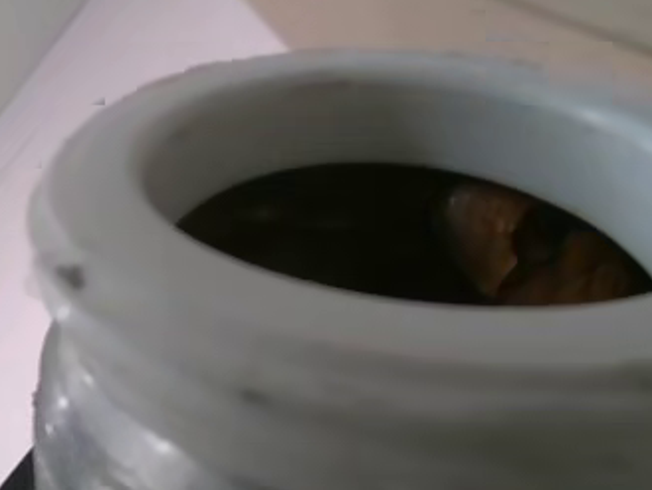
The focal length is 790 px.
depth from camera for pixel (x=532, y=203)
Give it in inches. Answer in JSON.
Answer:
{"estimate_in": 2.8}
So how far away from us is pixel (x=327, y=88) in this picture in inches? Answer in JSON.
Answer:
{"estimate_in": 2.7}
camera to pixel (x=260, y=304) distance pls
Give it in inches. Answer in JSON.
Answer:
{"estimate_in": 2.5}
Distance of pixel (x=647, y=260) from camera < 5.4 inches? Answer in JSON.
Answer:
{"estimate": true}
